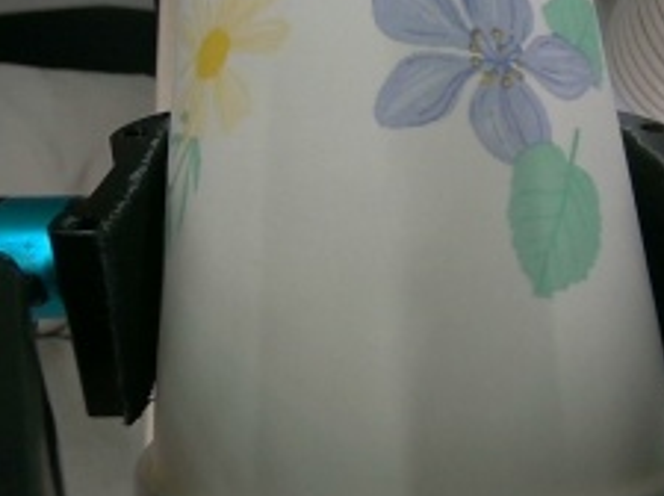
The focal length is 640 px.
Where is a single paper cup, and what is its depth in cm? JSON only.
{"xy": [405, 202], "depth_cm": 5.5}
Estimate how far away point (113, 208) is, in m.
0.068
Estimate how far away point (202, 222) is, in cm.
6.0
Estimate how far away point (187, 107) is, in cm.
6.6
